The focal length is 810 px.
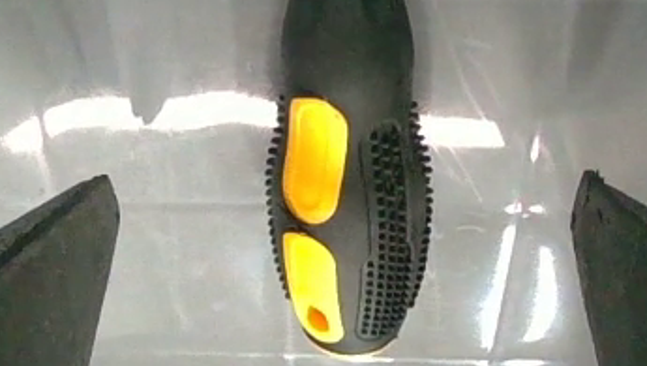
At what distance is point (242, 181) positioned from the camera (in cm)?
17.2

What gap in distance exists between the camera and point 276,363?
21.1cm

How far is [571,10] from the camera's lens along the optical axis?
0.145 meters

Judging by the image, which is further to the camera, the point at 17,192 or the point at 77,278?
the point at 17,192

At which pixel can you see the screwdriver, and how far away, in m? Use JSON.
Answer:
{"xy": [346, 137], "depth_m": 0.132}

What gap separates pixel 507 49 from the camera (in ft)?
0.495

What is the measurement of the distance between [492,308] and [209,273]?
6.8 centimetres

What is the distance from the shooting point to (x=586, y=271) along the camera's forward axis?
0.457 ft

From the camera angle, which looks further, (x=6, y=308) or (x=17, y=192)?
(x=17, y=192)

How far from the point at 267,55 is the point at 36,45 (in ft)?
0.142

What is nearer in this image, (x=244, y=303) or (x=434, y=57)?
(x=434, y=57)

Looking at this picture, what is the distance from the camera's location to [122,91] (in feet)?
0.519

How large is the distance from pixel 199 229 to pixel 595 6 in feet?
0.313

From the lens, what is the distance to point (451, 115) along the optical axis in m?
0.161

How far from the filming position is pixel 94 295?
0.456 feet

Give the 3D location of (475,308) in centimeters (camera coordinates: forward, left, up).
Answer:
(19.7, -3.7, -3.0)

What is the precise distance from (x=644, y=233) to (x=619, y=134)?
0.057 meters

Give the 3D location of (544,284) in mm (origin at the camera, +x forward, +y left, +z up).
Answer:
(191, -52, -23)
